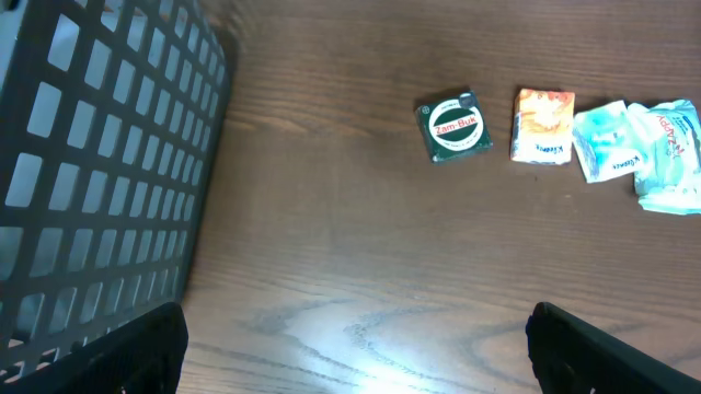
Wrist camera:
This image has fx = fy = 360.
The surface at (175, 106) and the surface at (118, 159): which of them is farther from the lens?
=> The surface at (175, 106)
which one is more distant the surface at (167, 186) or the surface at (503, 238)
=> The surface at (503, 238)
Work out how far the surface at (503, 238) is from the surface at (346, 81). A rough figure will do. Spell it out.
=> Twenty-five centimetres
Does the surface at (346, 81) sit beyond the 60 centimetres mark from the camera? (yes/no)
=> No
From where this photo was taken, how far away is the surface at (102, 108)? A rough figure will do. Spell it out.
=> Twenty-one centimetres
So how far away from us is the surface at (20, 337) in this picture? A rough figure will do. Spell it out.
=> Eighteen centimetres
